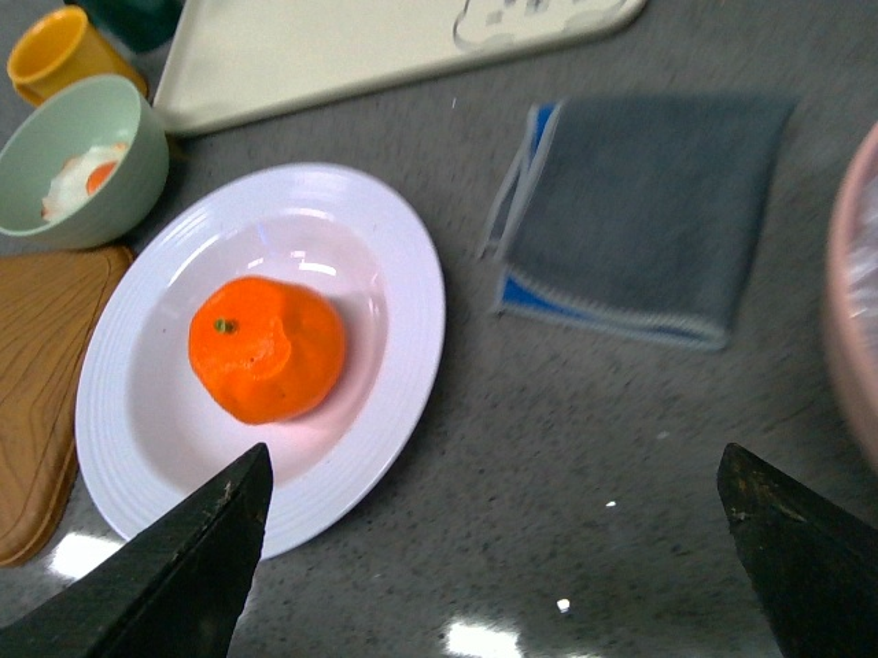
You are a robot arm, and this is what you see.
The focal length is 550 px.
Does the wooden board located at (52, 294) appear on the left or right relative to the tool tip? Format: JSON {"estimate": "left"}
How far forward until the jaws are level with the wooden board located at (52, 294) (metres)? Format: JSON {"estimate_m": 0.271}
